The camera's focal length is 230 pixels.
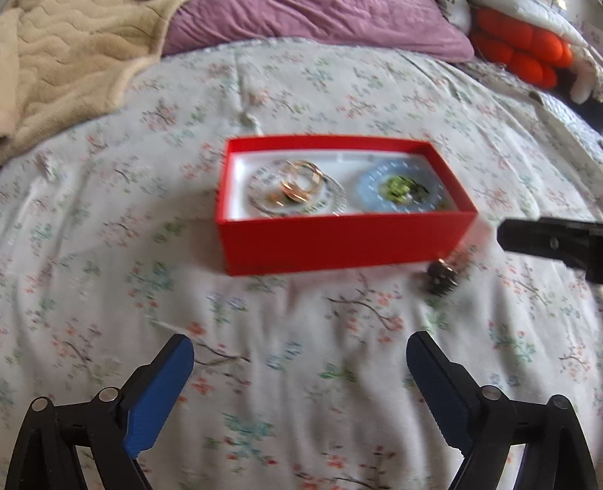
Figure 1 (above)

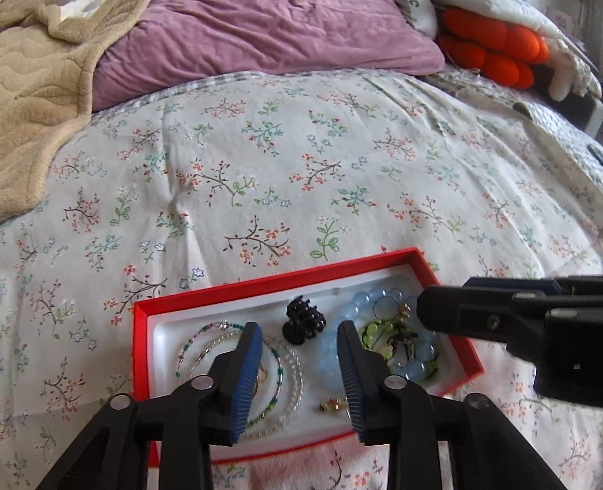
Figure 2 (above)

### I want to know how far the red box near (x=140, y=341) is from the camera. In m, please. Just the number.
0.125

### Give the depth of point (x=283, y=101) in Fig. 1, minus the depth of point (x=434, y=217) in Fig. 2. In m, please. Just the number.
0.070

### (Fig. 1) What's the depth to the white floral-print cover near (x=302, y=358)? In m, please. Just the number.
0.161

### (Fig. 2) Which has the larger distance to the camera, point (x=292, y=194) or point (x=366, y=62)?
point (x=366, y=62)

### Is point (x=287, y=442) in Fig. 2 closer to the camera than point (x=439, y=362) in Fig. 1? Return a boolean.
false

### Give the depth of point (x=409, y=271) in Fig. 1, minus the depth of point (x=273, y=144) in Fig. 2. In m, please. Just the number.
-0.085

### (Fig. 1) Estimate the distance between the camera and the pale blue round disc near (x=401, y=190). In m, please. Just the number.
0.194

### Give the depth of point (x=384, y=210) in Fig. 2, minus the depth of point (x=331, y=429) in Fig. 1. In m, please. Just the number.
0.114

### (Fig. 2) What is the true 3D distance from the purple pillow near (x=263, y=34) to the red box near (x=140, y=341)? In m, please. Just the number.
0.540

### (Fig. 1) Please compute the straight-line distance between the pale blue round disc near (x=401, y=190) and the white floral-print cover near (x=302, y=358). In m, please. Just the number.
0.139

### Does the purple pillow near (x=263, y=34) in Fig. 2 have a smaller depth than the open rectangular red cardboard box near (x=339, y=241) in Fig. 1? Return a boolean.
false

